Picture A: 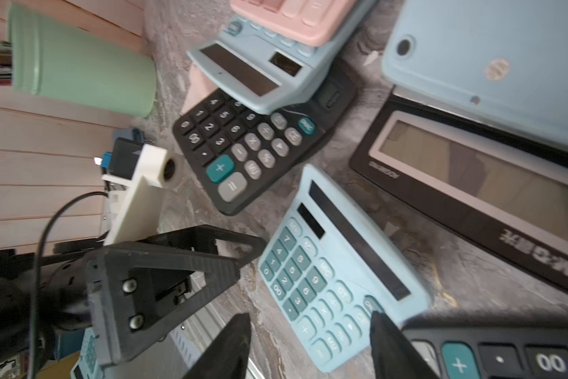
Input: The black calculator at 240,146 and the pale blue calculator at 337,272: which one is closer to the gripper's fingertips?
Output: pale blue calculator
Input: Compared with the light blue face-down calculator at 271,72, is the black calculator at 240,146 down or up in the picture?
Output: down
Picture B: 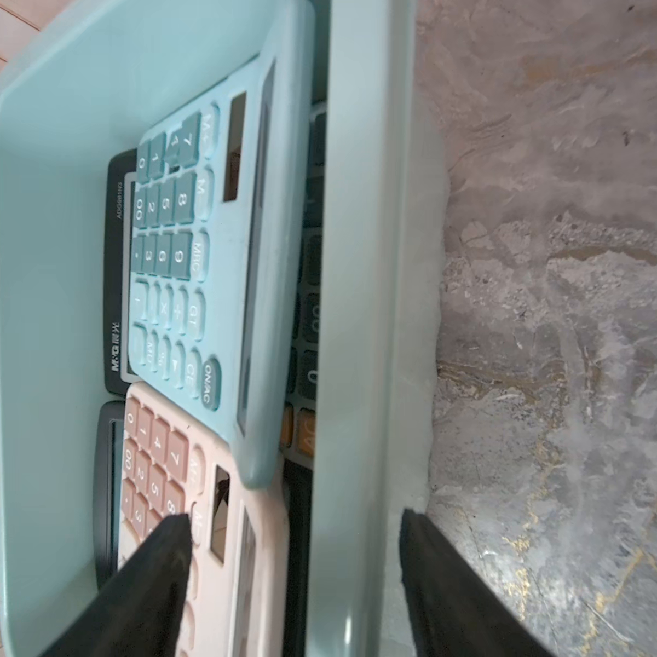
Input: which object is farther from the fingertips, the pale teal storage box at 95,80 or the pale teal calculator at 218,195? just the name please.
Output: pale teal storage box
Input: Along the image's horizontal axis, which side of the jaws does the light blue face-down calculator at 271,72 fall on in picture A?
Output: left
